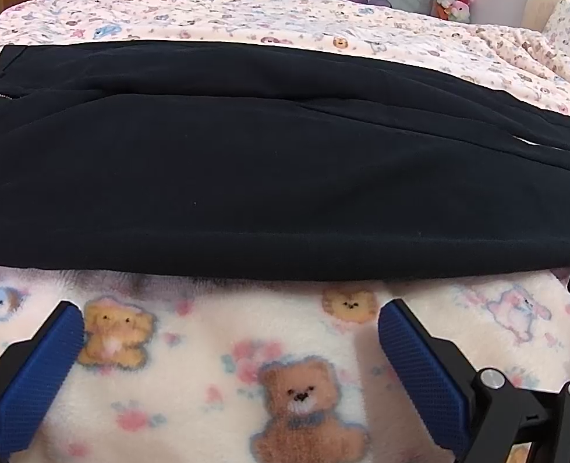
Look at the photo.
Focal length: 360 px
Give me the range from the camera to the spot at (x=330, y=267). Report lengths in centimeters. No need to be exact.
It's about 13 centimeters away.
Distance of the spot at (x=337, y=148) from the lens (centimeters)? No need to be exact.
The depth is 22 centimeters.
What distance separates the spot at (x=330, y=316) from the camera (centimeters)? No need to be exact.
Close to 13 centimeters.
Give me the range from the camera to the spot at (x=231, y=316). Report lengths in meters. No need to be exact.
Maybe 0.12 meters.
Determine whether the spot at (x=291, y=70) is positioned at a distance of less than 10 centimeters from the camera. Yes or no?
No.
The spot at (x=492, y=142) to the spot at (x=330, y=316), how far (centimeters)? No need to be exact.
About 26 centimeters, straight-line.
